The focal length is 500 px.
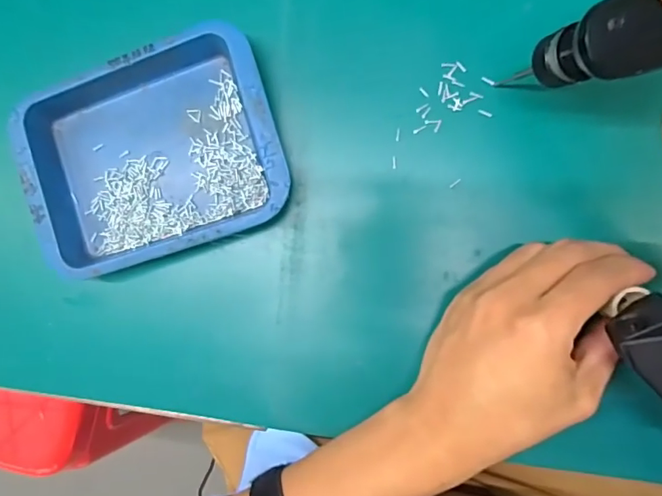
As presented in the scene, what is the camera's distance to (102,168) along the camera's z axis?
307 mm

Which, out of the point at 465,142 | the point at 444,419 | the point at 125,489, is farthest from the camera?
the point at 125,489

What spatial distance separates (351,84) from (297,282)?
0.404 feet

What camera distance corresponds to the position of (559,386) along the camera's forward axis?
0.240 m

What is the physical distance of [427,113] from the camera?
0.986 feet

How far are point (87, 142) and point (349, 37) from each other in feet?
0.574

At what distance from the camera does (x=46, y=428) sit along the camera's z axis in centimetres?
57.9

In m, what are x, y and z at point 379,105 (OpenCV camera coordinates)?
(0.027, -0.084, 0.303)

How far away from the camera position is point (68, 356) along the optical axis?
0.321 m

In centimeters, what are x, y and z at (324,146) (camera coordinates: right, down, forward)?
(-0.5, -6.1, 30.4)

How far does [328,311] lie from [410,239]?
6.4 cm

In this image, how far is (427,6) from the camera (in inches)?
11.84

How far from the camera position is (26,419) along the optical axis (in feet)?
1.890

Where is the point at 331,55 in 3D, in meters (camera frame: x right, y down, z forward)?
(-0.001, -0.116, 0.304)

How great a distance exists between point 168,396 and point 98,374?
0.052 meters

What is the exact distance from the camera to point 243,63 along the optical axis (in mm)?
278

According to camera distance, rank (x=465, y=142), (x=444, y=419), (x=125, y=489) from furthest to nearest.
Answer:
(x=125, y=489) > (x=465, y=142) > (x=444, y=419)

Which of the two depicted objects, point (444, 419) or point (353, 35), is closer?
point (444, 419)

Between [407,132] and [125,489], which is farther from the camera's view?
[125,489]

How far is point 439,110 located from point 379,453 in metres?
0.193

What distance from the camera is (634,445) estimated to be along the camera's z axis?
0.296 meters

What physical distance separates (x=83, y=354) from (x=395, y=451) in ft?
0.677
